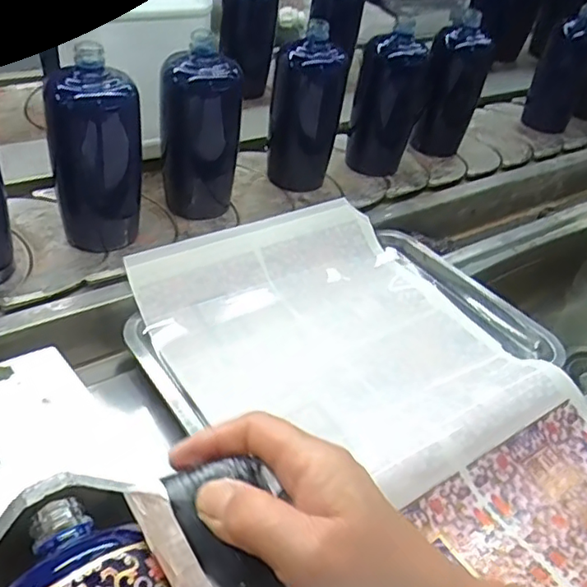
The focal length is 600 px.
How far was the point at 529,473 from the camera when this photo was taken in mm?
459

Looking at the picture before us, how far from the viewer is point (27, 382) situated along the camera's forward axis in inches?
17.36

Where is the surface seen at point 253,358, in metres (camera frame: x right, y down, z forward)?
(-0.036, 0.058, 0.531)

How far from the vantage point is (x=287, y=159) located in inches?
29.05

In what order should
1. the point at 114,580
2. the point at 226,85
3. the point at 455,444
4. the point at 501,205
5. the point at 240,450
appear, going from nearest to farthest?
the point at 114,580 < the point at 240,450 < the point at 455,444 < the point at 226,85 < the point at 501,205

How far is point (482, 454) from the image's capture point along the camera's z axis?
0.46 m

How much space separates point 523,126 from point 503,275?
30.4 cm

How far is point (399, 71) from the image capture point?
74.9cm

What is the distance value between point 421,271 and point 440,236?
12.7 centimetres

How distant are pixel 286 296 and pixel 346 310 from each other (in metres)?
0.06

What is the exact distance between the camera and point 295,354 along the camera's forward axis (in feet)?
1.77

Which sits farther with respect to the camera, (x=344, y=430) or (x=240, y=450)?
(x=344, y=430)

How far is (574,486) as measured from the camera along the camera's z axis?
1.512 ft

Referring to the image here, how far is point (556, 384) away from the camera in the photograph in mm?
515

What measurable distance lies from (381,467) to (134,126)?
37.6 cm

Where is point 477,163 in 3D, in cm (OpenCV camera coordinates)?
(27.4, -19.4, 88.8)

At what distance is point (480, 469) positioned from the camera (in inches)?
17.83

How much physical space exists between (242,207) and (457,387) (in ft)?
1.08

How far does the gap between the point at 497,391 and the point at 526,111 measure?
75.5cm

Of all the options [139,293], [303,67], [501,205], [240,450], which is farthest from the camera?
[501,205]

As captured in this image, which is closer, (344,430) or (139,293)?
(344,430)

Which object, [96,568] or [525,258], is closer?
[96,568]

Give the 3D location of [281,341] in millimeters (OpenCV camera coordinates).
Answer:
(-11, 45, 552)
